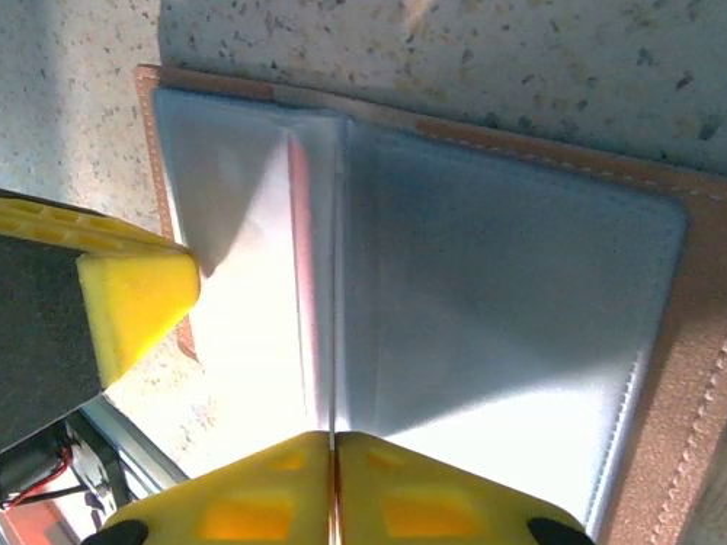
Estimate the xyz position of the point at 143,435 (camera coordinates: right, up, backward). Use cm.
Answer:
(-12.5, -9.3, -31.9)

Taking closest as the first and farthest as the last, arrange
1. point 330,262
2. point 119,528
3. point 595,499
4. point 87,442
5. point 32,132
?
point 119,528 → point 595,499 → point 330,262 → point 32,132 → point 87,442

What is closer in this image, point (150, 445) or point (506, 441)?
point (506, 441)

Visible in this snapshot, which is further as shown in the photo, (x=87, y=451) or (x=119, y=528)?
(x=87, y=451)

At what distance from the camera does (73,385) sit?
0.445ft

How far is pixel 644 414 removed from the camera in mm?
95

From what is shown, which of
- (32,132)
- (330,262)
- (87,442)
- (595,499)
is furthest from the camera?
(87,442)

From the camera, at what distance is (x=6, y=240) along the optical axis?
12.1 centimetres

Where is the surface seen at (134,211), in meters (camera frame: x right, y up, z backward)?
(-0.088, 0.023, -0.211)

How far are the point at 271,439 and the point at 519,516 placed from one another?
13.8 centimetres

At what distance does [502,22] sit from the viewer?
92 millimetres

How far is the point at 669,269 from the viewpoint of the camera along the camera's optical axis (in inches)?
3.29

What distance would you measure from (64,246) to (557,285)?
0.354 feet

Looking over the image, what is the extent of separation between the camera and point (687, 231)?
81 millimetres

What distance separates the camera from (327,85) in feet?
0.40

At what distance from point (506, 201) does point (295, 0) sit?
64 millimetres

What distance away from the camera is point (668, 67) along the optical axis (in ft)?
0.26

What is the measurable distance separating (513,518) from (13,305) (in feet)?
0.38

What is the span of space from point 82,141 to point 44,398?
0.12 metres

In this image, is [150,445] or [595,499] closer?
[595,499]

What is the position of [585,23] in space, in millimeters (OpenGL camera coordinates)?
(32, 37, -84)

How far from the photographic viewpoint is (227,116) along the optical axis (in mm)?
130

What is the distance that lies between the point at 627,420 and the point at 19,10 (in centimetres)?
25.1
